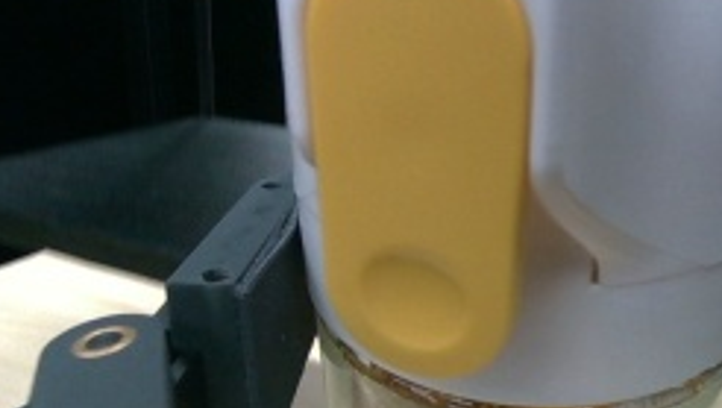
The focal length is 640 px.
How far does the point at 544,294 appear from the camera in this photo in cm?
6.4

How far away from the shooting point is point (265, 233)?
3.47 inches

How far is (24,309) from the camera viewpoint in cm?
51.3

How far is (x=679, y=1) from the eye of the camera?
2.08 inches

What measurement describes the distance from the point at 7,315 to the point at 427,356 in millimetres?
514

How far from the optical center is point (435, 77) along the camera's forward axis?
5.7 cm

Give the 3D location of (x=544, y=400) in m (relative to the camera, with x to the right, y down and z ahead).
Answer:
(0.020, 0.021, 0.069)

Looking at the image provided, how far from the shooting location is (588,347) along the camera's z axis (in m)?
0.066

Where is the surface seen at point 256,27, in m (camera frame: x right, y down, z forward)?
(-0.218, -0.378, 1.392)

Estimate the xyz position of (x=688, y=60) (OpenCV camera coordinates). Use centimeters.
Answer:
(3.0, -1.3, 5.5)

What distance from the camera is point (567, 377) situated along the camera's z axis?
67 mm

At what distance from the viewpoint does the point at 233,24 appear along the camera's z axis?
1.400 m

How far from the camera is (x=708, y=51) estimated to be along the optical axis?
0.055m
